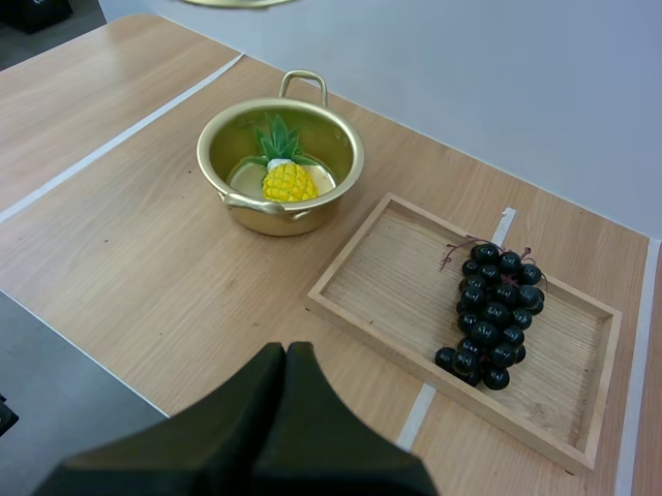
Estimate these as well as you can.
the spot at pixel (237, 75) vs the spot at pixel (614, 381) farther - The spot at pixel (237, 75)
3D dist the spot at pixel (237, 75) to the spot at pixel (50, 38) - 173.3 cm
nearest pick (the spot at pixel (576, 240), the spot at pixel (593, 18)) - The spot at pixel (593, 18)
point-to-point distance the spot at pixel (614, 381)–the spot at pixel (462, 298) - 16.8 cm
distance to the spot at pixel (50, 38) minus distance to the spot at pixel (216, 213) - 130.2 cm
